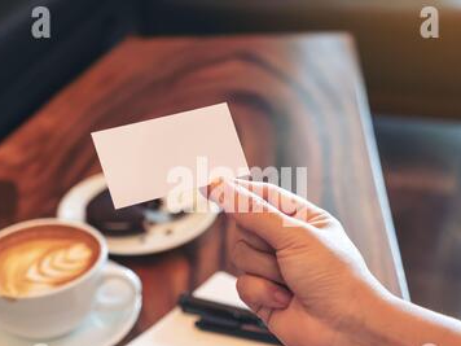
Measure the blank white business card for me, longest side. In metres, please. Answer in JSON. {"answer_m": 0.090}
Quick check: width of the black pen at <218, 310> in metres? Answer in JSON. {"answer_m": 0.010}
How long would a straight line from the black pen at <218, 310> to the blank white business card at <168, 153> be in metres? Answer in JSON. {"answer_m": 0.173}
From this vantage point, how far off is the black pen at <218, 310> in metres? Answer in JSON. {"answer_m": 0.774}
